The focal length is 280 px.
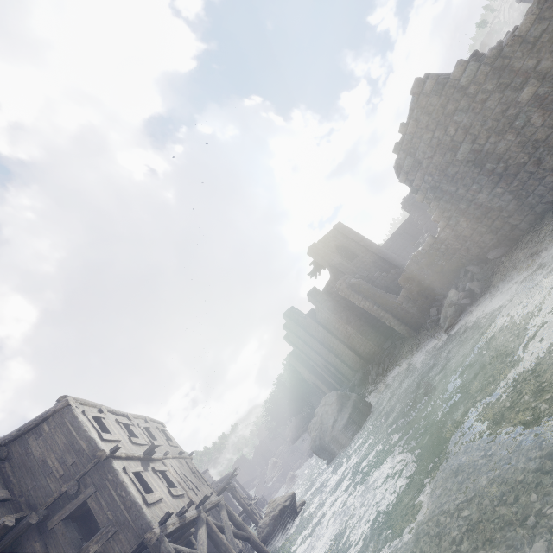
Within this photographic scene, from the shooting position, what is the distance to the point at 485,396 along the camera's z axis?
27.1 feet

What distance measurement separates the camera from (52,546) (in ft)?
25.5

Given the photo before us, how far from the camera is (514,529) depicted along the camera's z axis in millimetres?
4434

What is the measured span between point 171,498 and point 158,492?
94 centimetres

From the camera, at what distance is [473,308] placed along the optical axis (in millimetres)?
13414

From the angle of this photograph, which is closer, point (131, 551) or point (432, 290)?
point (131, 551)

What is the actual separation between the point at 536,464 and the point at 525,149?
36.8 ft

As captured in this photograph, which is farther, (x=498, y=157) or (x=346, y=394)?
(x=346, y=394)

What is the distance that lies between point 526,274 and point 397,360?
13989 millimetres

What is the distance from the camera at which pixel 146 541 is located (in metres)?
7.62

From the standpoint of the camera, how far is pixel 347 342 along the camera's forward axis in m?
30.8

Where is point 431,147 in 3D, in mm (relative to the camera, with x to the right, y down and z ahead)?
(7240, -6030, 12906)

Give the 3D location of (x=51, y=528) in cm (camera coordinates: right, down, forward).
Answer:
(-645, 722, 792)

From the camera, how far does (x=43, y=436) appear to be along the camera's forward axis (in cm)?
941

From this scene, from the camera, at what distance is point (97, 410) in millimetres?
11477

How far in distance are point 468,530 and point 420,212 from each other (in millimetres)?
29431

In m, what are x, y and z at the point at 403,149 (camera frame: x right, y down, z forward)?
(6.41, -6.36, 13.90)

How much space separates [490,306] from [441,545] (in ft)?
31.5

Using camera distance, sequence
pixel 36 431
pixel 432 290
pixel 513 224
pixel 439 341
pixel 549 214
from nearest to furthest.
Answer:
pixel 36 431, pixel 549 214, pixel 513 224, pixel 439 341, pixel 432 290

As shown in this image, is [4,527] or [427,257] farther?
[427,257]

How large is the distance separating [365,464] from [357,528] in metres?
5.03

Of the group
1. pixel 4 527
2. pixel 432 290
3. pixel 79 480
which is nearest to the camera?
pixel 4 527

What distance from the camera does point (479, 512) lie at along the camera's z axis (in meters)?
5.32
